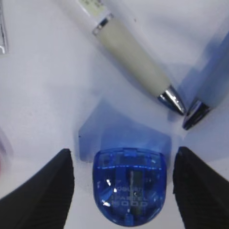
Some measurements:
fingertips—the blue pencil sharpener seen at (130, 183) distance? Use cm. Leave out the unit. 1.5
